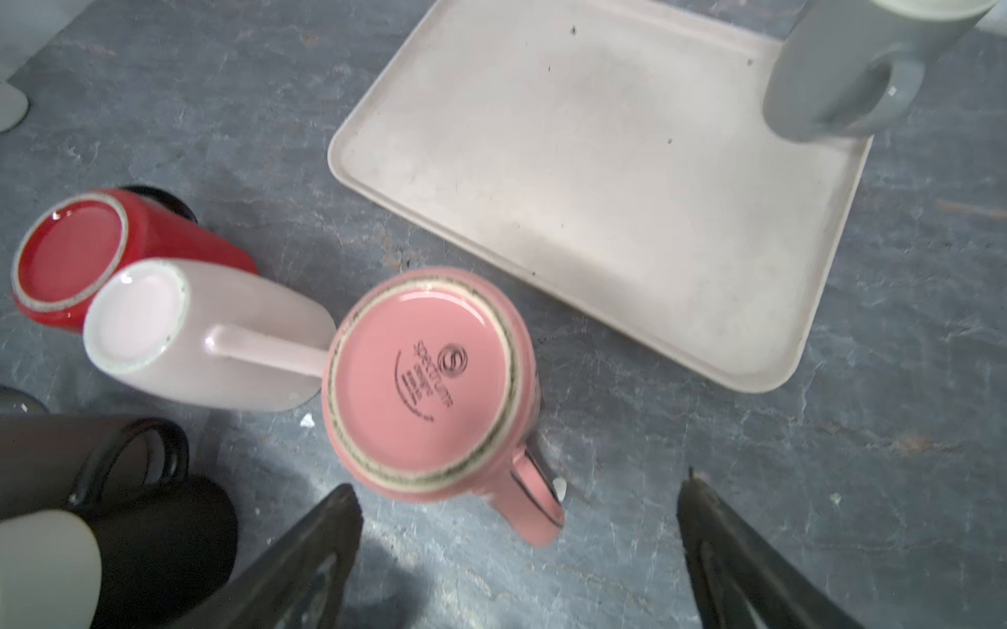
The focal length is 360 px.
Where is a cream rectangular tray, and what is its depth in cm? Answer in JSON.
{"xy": [557, 129], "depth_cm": 29.9}
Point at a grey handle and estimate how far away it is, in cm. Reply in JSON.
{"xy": [907, 68], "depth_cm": 18.6}
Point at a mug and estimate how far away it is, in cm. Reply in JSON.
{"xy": [858, 51], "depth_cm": 20.3}
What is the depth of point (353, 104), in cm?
33.0
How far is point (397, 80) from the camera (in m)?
0.328
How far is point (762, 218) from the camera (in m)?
0.263
